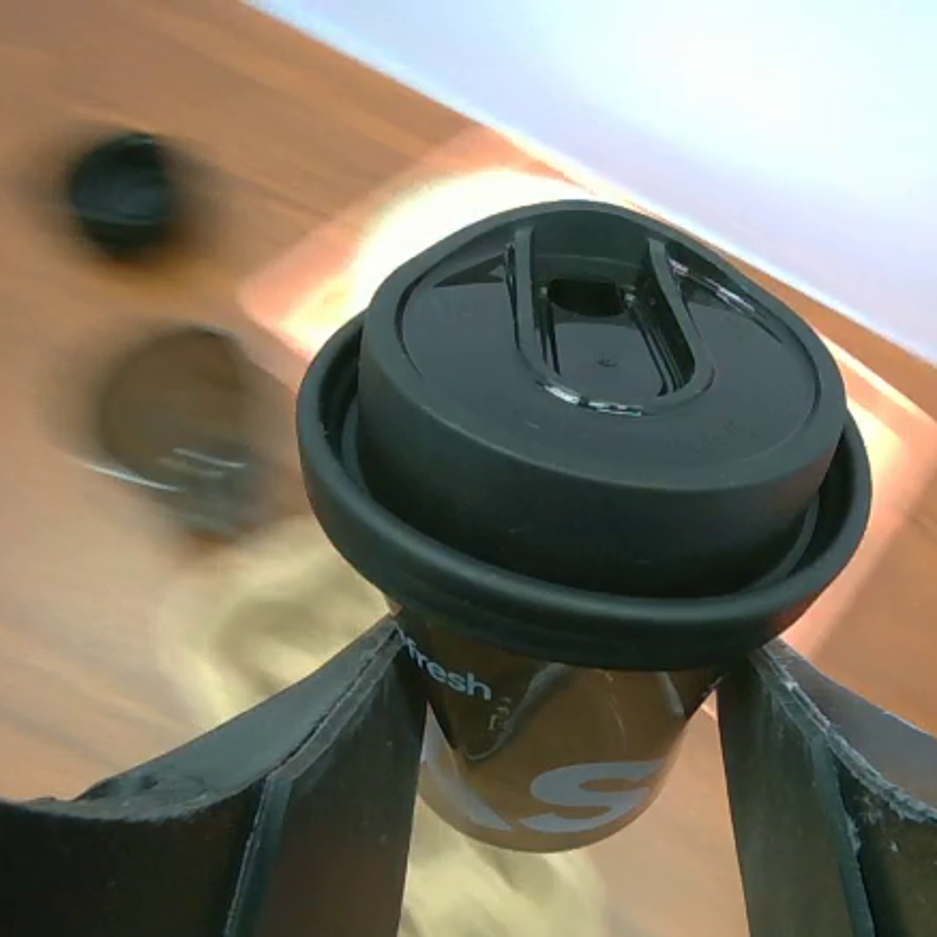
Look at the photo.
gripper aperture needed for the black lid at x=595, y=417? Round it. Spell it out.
seven centimetres
